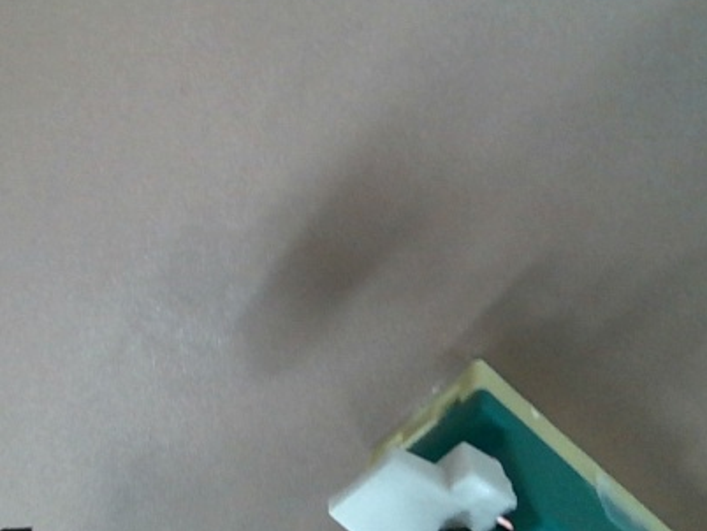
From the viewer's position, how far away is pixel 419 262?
0.18 metres

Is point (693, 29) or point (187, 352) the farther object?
point (187, 352)

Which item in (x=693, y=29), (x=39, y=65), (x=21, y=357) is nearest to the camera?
(x=693, y=29)

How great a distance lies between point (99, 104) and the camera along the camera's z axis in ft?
0.60

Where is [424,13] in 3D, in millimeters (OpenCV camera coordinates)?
(16, -59, 163)

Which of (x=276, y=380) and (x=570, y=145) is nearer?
(x=570, y=145)

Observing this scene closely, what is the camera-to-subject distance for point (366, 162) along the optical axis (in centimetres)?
17.5

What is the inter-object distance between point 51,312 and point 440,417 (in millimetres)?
122

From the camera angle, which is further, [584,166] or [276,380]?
[276,380]

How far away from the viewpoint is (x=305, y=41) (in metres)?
0.17

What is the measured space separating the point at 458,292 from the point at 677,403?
0.204 feet

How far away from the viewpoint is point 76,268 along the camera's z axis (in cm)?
19.8

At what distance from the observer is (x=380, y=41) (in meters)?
0.17

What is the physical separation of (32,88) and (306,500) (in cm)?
14.6

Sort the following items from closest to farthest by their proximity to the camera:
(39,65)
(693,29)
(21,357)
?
(693,29)
(39,65)
(21,357)

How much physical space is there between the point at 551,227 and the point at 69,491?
17.7 centimetres

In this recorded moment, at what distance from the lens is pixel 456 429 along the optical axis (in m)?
0.17

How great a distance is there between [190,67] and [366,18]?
47 mm

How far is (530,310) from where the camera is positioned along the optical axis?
180 mm

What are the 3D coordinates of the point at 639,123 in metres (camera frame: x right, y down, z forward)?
(0.065, -0.032, 0.163)

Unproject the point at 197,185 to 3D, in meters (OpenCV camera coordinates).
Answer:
(-0.043, -0.022, 0.184)

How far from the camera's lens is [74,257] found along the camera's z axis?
0.20m
